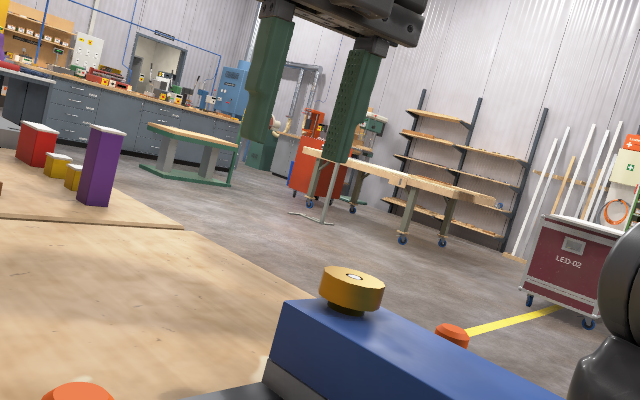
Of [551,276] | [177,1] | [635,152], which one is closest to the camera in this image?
[551,276]

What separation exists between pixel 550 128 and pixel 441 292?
478.1 centimetres

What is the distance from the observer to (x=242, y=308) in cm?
39.7

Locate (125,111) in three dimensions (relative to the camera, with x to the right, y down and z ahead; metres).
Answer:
(-2.737, -1.245, 7.631)

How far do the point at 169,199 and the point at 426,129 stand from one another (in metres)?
5.53

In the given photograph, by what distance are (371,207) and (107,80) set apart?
495.4 centimetres

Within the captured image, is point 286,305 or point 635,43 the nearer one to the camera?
point 286,305

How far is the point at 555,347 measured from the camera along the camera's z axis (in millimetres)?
3741

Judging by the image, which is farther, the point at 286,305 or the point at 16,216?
the point at 16,216

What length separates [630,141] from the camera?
7.14 m

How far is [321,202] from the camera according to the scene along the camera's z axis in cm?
863.8

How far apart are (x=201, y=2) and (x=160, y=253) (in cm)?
1301.6

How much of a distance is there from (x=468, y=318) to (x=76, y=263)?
3792 millimetres

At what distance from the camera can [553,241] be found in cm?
468.7

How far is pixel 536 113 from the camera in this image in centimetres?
831.7

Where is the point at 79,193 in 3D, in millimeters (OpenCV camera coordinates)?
(-263, -7, 593)

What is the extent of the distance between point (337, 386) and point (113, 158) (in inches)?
17.89

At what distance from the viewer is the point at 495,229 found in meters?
8.57

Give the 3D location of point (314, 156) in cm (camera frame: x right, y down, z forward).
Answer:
(-7.5, -59.6, 743.1)

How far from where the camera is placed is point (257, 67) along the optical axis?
12.78 inches

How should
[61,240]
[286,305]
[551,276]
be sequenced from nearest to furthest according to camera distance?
[286,305] → [61,240] → [551,276]

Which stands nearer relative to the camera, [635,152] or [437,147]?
[635,152]

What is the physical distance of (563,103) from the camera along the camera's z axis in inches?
317.58
